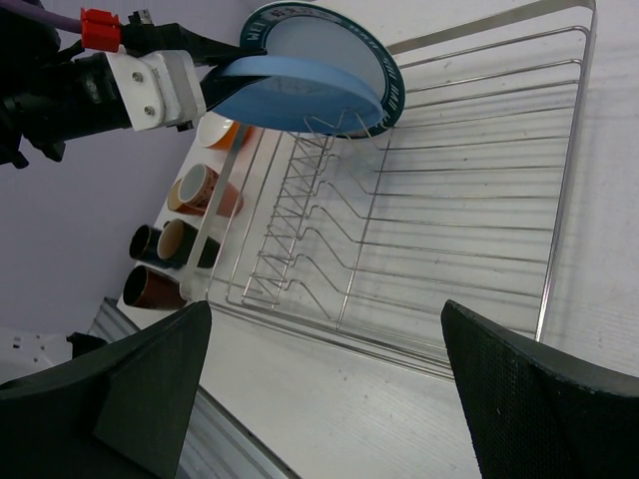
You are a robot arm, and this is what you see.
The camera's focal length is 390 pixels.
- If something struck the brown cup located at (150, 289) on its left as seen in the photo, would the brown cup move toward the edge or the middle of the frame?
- The middle.
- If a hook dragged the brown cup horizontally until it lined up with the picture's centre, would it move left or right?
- Right.
